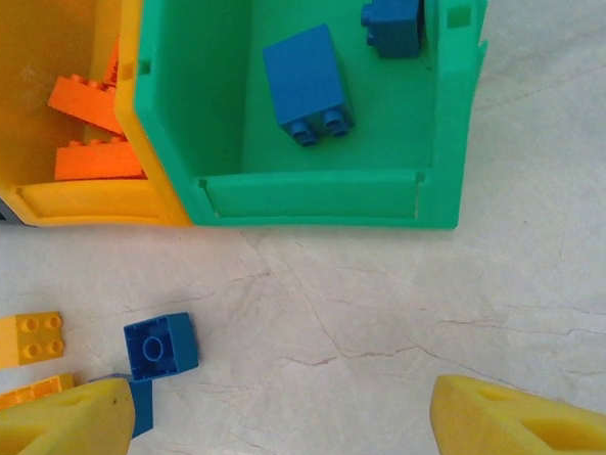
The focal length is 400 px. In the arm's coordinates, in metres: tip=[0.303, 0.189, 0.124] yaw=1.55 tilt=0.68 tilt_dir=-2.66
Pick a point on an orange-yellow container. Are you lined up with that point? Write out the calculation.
Orange-yellow container: pixel (14, 46)
Where the gripper would land if lowered straight down: (363, 345)
Error right in the picture ≈ -0.178 m
Error up in the picture ≈ 0.165 m
Picture right, in the arm's axes = (cos(yaw), sin(yaw)) = (cos(1.55), sin(1.55)) = (0.021, 1.000)
Picture up, in the arm's axes = (-sin(yaw), cos(yaw)) = (-1.000, 0.021)
Move = error right · picture right + error up · picture up = -0.178 · (0.021, 1.000) + 0.165 · (-1.000, 0.021) = (-0.169, -0.175) m
New position = tip + move = (0.303, 0.189) + (-0.169, -0.175) = (0.134, 0.014) m
Distance to move = √((-0.169)² + (-0.175)²) = 0.243 m
Lined up (within 0.02 m)? 0.243 ≥ 0.02, so no
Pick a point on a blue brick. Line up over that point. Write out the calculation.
Blue brick: pixel (303, 69)
Where the gripper would land if lowered straight down: (363, 345)
Error right in the picture ≈ -0.015 m
Error up in the picture ≈ 0.125 m
Picture right, in the arm's axes = (cos(yaw), sin(yaw)) = (cos(1.55), sin(1.55)) = (0.021, 1.000)
Picture up, in the arm's axes = (-sin(yaw), cos(yaw)) = (-1.000, 0.021)
Move = error right · picture right + error up · picture up = -0.015 · (0.021, 1.000) + 0.125 · (-1.000, 0.021) = (-0.125, -0.012) m
New position = tip + move = (0.303, 0.189) + (-0.125, -0.012) = (0.178, 0.177) m
Distance to move = √((-0.125)² + (-0.012)²) = 0.126 m
Lined up to begin with (within 0.02 m)? 0.126 ≥ 0.02, so no
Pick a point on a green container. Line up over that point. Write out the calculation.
Green container: pixel (409, 186)
Where the gripper would land if lowered straight down: (363, 345)
Error right in the picture ≈ 0.028 m
Error up in the picture ≈ 0.065 m
Picture right, in the arm's axes = (cos(yaw), sin(yaw)) = (cos(1.55), sin(1.55)) = (0.021, 1.000)
Picture up, in the arm's axes = (-sin(yaw), cos(yaw)) = (-1.000, 0.021)
Move = error right · picture right + error up · picture up = 0.028 · (0.021, 1.000) + 0.065 · (-1.000, 0.021) = (-0.064, 0.029) m
New position = tip + move = (0.303, 0.189) + (-0.064, 0.029) = (0.239, 0.218) m
Distance to move = √((-0.064)² + 0.029²) = 0.070 m
Lined up to begin with (within 0.02 m)? 0.070 ≥ 0.02, so no
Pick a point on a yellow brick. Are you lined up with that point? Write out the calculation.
Yellow brick: pixel (20, 339)
Where the gripper would land if lowered straight down: (363, 345)
Error right in the picture ≈ -0.205 m
Error up in the picture ≈ -0.001 m
Picture right, in the arm's axes = (cos(yaw), sin(yaw)) = (cos(1.55), sin(1.55)) = (0.021, 1.000)
Picture up, in the arm's axes = (-sin(yaw), cos(yaw)) = (-1.000, 0.021)
Move = error right · picture right + error up · picture up = -0.205 · (0.021, 1.000) + (-0.001) · (-1.000, 0.021) = (-0.003, -0.205) m
New position = tip + move = (0.303, 0.189) + (-0.003, -0.205) = (0.300, -0.016) m
Distance to move = √((-0.003)² + (-0.205)²) = 0.205 m
Lined up (within 0.02 m)? 0.205 ≥ 0.02, so no
